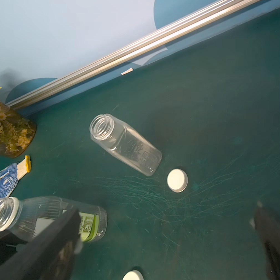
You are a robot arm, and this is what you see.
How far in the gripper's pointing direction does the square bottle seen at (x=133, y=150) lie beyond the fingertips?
About 21.2 centimeters along the axis.
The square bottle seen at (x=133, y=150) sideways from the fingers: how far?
Roughly 6.2 centimeters left for the square bottle seen at (x=133, y=150).
